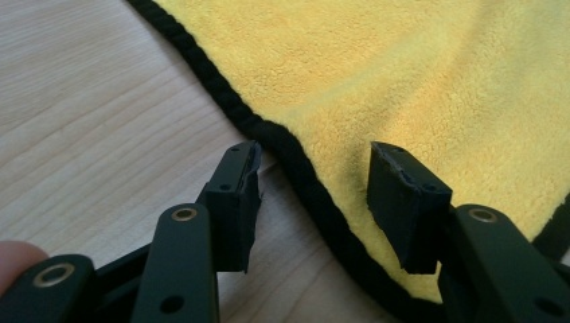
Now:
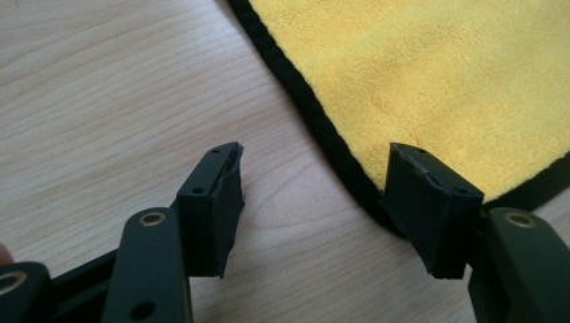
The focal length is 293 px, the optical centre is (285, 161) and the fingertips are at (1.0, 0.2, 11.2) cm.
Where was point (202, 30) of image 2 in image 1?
[166, 105]
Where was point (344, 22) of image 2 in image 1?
[326, 75]
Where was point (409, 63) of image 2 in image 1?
[399, 114]
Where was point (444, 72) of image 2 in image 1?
[428, 119]
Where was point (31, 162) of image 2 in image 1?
out of view
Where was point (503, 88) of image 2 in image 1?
[490, 129]
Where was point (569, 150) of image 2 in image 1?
[567, 192]
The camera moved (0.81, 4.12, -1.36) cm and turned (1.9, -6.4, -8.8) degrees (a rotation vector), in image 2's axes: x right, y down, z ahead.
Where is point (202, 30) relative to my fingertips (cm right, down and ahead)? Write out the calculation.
Match in image 1: (166, 105)
Lens distortion: small
Corrected for the turn = (166, 105) rotated by (-1.9, 6.4, 8.8) degrees = (212, 102)
Parallax in y = 102 − 30 = 72 px
Pixels from centre = 102 − 161 = -59 px
Depth = (focal length × move down − pixels from centre × move ahead) ÷ parallax = (293 × 4.12 − (-59) × (-1.36)) ÷ 72 = (1207.16 − 80.24) ÷ 72 = 1126.92 ÷ 72 = 15.7 cm
Right of the camera = (x − centre x) × depth ÷ focal length = (202 − 285) × 15.7 ÷ 293 = -4.4 cm
Down from the camera = (y − centre y) × depth ÷ focal length = (30 − 161) × 15.7 ÷ 293 = -7.0 cm
Offset = (right, down, depth) − fingertips = (-4.4, -7.0, 15.7) − (1.0, 0.2, 11.2) = (-5.4, -7.2, 4.5) cm
Between the fingers? no
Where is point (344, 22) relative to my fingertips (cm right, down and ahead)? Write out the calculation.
Match in image 1: (326, 75)
Lens distortion: small
Corrected for the turn = (326, 75) rotated by (-1.9, 6.4, 8.8) degrees = (372, 93)
Parallax in y = 93 − 22 = 71 px
Pixels from centre = 93 − 161 = -68 px
Depth = (focal length × move down − pixels from centre × move ahead) ÷ parallax = (293 × 4.12 − (-68) × (-1.36)) ÷ 71 = (1207.16 − 92.48) ÷ 71 = 1114.68 ÷ 71 = 15.7 cm
Right of the camera = (x − centre x) × depth ÷ focal length = (344 − 285) × 15.7 ÷ 293 = 3.2 cm
Down from the camera = (y − centre y) × depth ÷ focal length = (22 − 161) × 15.7 ÷ 293 = -7.4 cm
Offset = (right, down, depth) − fingertips = (3.2, -7.4, 15.7) − (1.0, 0.2, 11.2) = (2.2, -7.6, 4.5) cm
Between the fingers? no
